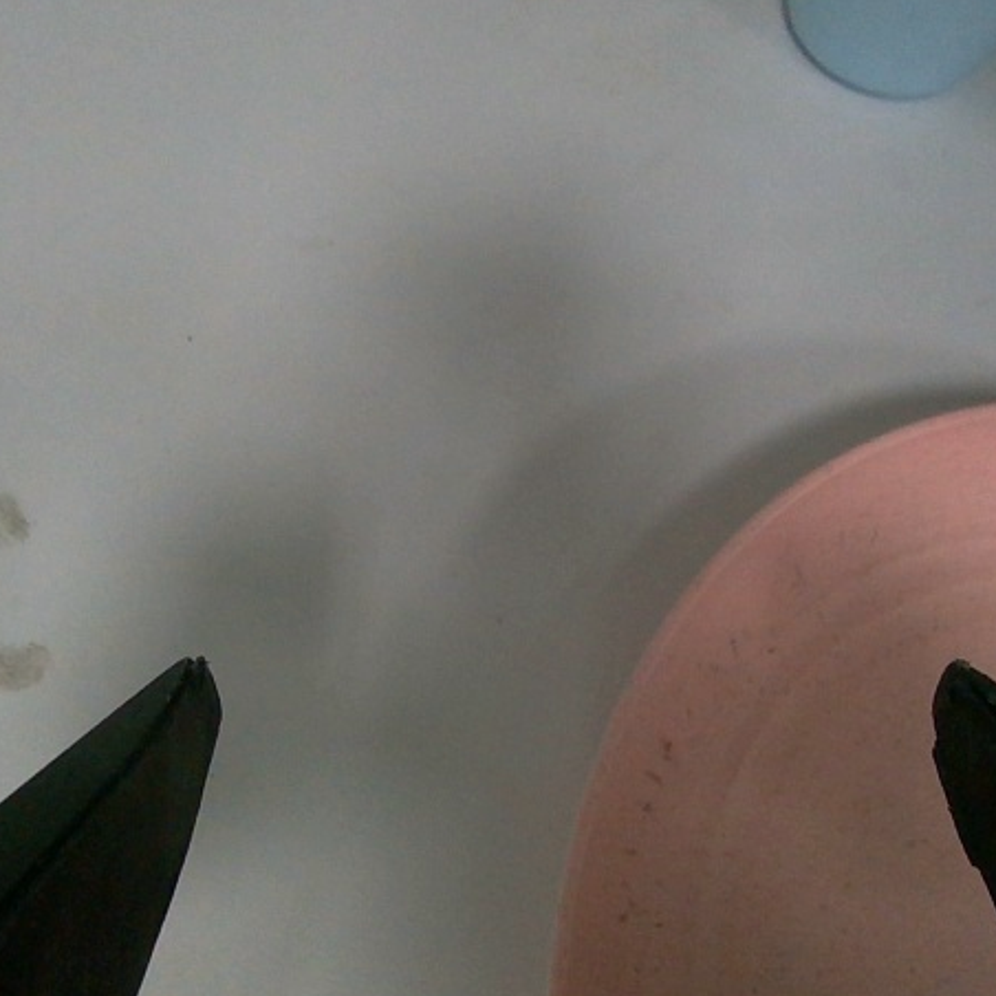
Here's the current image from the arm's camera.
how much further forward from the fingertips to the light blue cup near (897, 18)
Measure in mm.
169 mm
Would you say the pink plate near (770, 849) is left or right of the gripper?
right
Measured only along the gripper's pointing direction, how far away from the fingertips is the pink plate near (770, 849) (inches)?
1.2 in
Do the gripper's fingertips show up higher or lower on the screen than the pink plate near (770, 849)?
higher
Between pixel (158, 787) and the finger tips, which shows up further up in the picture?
the finger tips
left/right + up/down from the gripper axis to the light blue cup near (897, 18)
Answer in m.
right: 0.097 m, then up: 0.061 m
